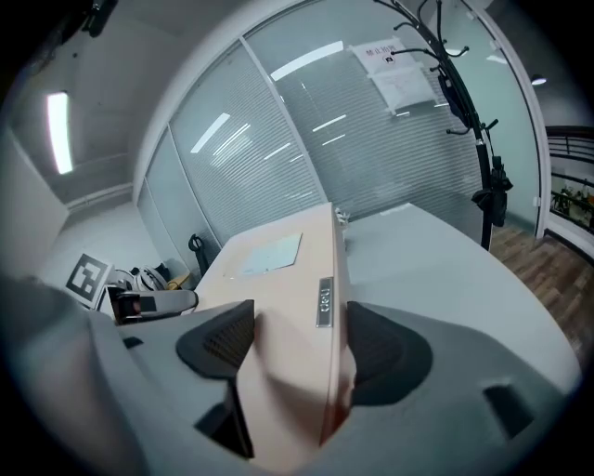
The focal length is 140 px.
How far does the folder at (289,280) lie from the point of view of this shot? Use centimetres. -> 11.1 cm
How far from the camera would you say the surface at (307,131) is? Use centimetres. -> 69.2 cm
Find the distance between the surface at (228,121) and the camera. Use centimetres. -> 77.6 cm
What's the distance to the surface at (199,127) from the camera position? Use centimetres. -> 85.4 cm
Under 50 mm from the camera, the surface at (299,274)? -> no
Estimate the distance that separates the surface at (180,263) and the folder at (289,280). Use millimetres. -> 2535 mm
